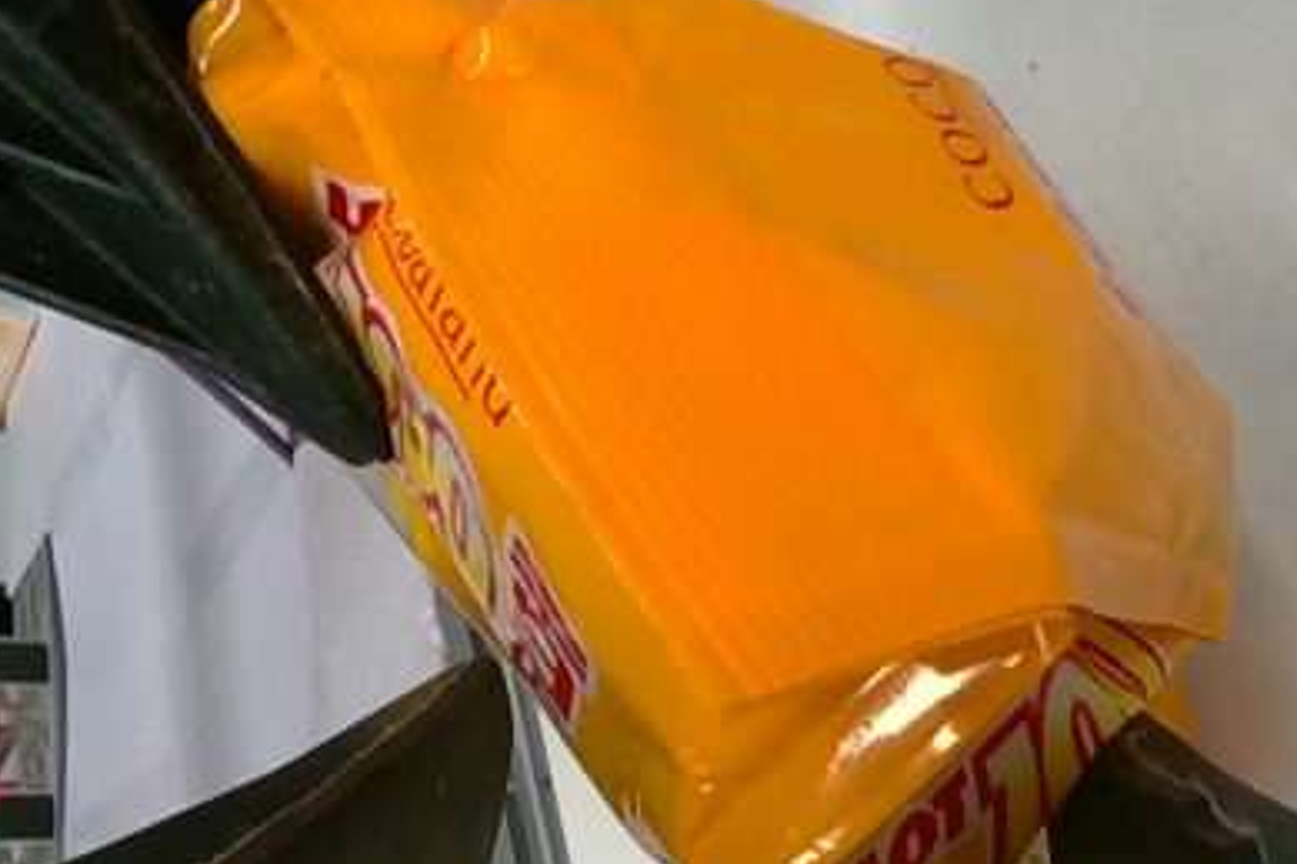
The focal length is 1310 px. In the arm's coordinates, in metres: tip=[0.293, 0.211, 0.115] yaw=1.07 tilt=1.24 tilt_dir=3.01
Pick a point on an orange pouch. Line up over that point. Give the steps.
Orange pouch: pixel (808, 458)
Where the gripper would land: (1221, 737)
Error right in the image: about 0.042 m (measured in the arm's xy plane; from this camera angle, the point appears left of the landing spot)
Error up in the image: about 0.014 m
Image right, in the arm's axes = (cos(yaw), sin(yaw)) = (cos(1.07), sin(1.07)) = (0.480, 0.877)
Image up, in the arm's axes = (-sin(yaw), cos(yaw)) = (-0.877, 0.480)
Move = error right * image right + error up * image up = 0.042 * (0.480, 0.877) + 0.014 * (-0.877, 0.480) = (0.008, 0.044) m
Target = tip + move = (0.293, 0.211) + (0.008, 0.044) = (0.301, 0.255) m
Length of the move = sqrt(0.008^2 + 0.044^2) = 0.045 m
Already lined up (within 0.02 m)? 0.045 >= 0.02, so no
